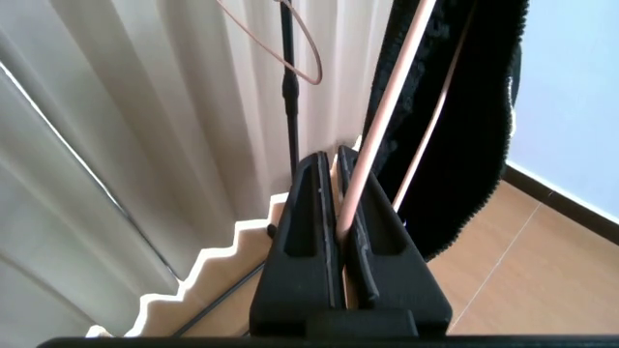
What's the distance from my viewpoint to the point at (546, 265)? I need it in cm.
117.7 centimetres.
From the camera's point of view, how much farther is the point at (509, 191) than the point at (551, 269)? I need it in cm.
It's 27.4 centimetres farther away.
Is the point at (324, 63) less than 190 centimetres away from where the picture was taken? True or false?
True.
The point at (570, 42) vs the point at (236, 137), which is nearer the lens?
Going with the point at (236, 137).
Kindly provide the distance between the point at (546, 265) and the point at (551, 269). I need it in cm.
I get 1.9 centimetres.
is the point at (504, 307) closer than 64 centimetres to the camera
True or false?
False.
